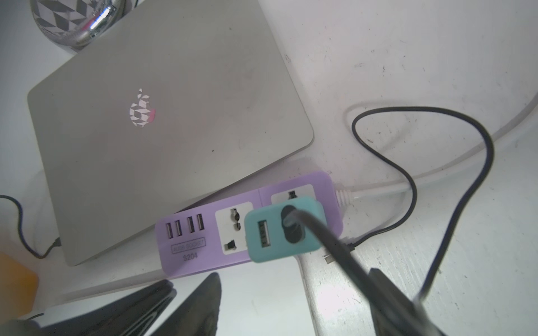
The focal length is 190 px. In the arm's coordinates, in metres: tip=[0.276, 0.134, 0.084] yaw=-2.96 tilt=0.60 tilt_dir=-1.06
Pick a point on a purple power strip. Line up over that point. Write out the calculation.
Purple power strip: pixel (200, 250)
Where the gripper would land: (293, 243)
Error right in the image ≈ -0.075 m
Error up in the image ≈ -0.005 m
Image right, in the arm's axes = (cos(yaw), sin(yaw)) = (cos(-2.96), sin(-2.96)) = (-0.984, -0.181)
Image up, in the arm's axes = (-sin(yaw), cos(yaw)) = (0.181, -0.984)
Move = error right × image right + error up × image up = -0.075 × (-0.984, -0.181) + (-0.005) × (0.181, -0.984) = (0.073, 0.018) m
Target = tip + move = (0.276, 0.134) + (0.073, 0.018) = (0.349, 0.152) m
Length of the move = √(0.073² + 0.018²) = 0.075 m
Lined up already (within 0.02 m)? 0.075 ≥ 0.02, so no
